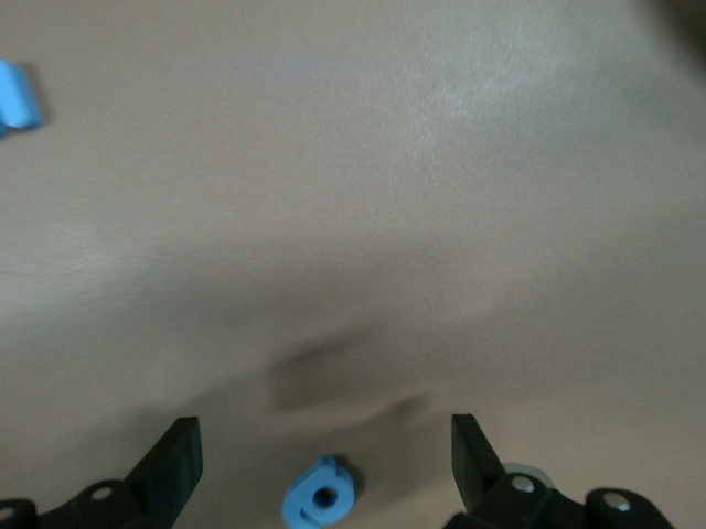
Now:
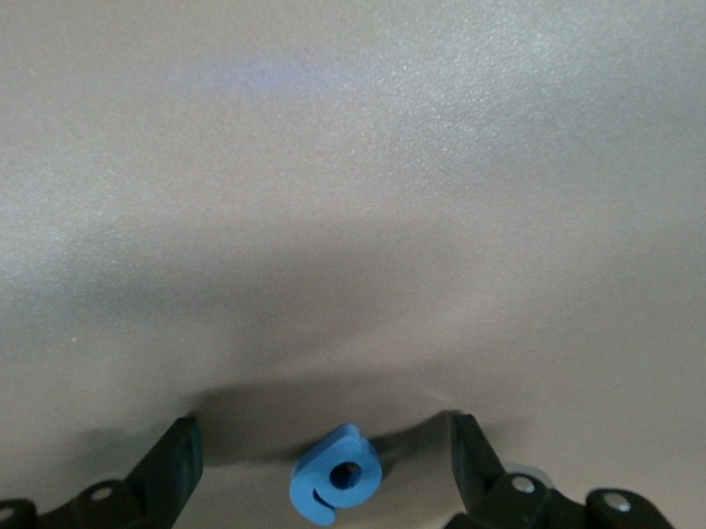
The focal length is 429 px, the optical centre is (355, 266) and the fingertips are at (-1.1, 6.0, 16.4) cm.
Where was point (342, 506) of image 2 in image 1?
[325, 521]
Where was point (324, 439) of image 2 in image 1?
[307, 468]
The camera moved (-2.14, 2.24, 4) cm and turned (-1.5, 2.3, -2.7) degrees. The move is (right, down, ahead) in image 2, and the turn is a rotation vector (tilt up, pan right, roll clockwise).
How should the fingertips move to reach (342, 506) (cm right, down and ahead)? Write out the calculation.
Match in image 1: (325, 521)
Lens distortion: small
Corrected for the turn = (325, 521) rotated by (1.5, -2.3, 2.7) degrees = (297, 505)
Disparity in x = 297 - 342 = -45 px
Pixels from centre = 297 - 355 = -58 px
Depth = (focal length * move right - pixels from centre * move ahead) / disparity = (429 * (-2.14) - (-58) * 4) / (-45) = (-918.06 - (-232)) / (-45) = -686.06 / (-45) = 15.2 cm
Right of the camera = (x - centre x) * depth / focal length = (342 - 355) * 15.2 / 429 = -0.5 cm
Down from the camera = (y - centre y) * depth / focal length = (506 - 266) * 15.2 / 429 = 8.5 cm
Offset = (right, down, depth) - fingertips = (-0.5, 8.5, 15.2) - (-1.1, 6.0, 16.4) = (0.6, 2.5, -1.2) cm
Would closing now pinch that exact spot? no
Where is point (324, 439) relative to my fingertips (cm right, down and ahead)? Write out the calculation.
Match in image 1: (307, 468)
Lens distortion: small
Corrected for the turn = (307, 468) rotated by (1.5, -2.3, 2.7) degrees = (281, 453)
Disparity in x = 281 - 324 = -43 px
Pixels from centre = 281 - 355 = -74 px
Depth = (focal length * move right - pixels from centre * move ahead) / disparity = (429 * (-2.14) - (-74) * 4) / (-43) = (-918.06 - (-296)) / (-43) = -622.06 / (-43) = 14.5 cm
Right of the camera = (x - centre x) * depth / focal length = (324 - 355) * 14.5 / 429 = -1.0 cm
Down from the camera = (y - centre y) * depth / focal length = (439 - 266) * 14.5 / 429 = 5.8 cm
Offset = (right, down, depth) - fingertips = (-1.0, 5.8, 14.5) - (-1.1, 6.0, 16.4) = (0.1, -0.2, -1.9) cm
Would closing now pinch that exact spot? yes
